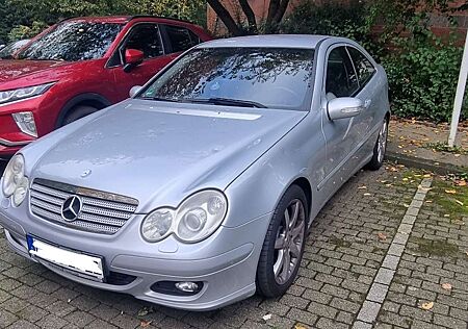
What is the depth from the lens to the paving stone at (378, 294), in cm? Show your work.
Opposite edges: (381, 284), (374, 301)
Real size across the line of sight ≈ 12.0 cm
Size in pixels = √((381 − 374)² + (301 − 284)²) = 18 px
Focal length ≈ 450 px
Distance from the camera = focal length × real size ÷ size in pixels = 450 × 12.0 ÷ 18 = 300.0 cm
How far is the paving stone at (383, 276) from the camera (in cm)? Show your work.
Opposite edges: (377, 273), (392, 279)
Real size across the line of sight ≈ 11.3 cm
Size in pixels = √((392 − 377)² + (279 − 273)²) = 16 px
Distance from the camera = focal length × real size ÷ size in pixels = 450 × 11.3 ÷ 16 = 317.8 cm
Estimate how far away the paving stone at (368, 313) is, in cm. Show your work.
Opposite edges: (373, 302), (365, 321)
Real size across the line of sight ≈ 12.9 cm
Size in pixels = √((373 − 365)² + (321 − 302)²) = 21 px
Distance from the camera = focal length × real size ÷ size in pixels = 450 × 12.9 ÷ 21 = 276.4 cm
